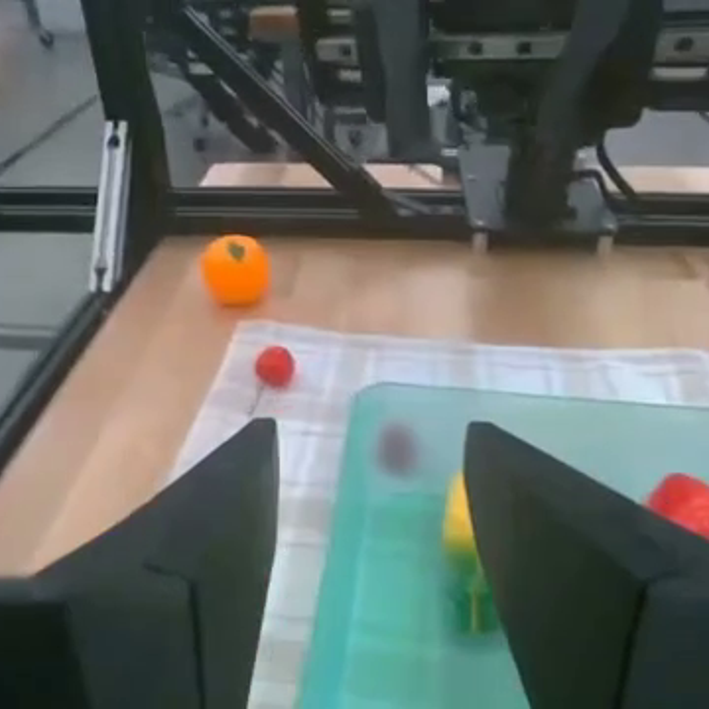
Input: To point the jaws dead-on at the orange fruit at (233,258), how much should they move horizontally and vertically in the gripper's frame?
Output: 74 mm left / 48 mm down
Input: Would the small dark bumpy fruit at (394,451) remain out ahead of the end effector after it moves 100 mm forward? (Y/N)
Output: Y
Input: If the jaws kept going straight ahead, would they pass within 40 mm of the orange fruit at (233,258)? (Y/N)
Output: N
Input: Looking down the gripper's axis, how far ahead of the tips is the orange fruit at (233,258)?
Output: around 375 mm
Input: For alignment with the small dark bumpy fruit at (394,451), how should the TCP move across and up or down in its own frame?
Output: 28 mm right / 106 mm down
